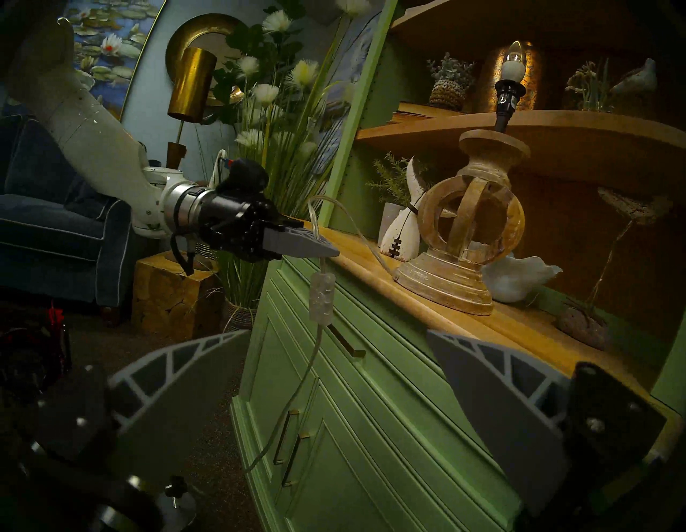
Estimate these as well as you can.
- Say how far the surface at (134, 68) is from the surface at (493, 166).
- 2.411 meters
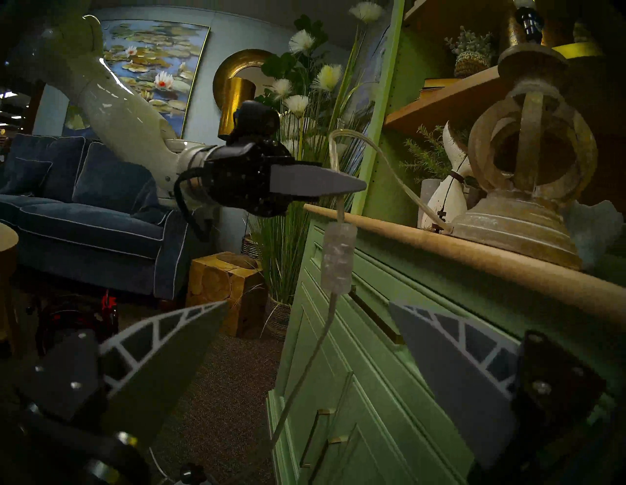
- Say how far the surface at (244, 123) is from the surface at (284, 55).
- 1.877 meters
